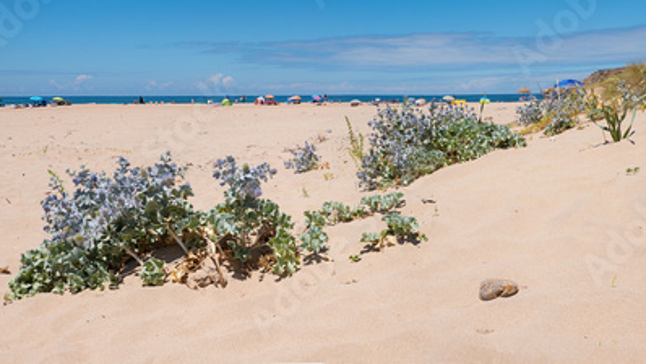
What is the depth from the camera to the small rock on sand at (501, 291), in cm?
294.9
